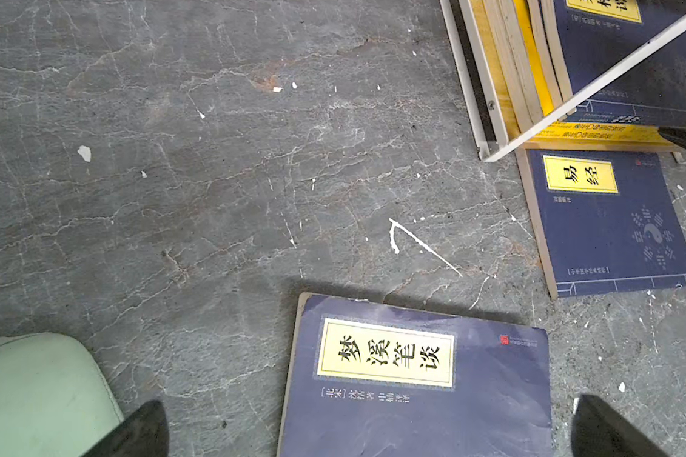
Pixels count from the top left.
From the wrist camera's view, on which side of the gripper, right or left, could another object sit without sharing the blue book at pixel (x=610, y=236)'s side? Left.
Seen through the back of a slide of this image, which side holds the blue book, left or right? Left.
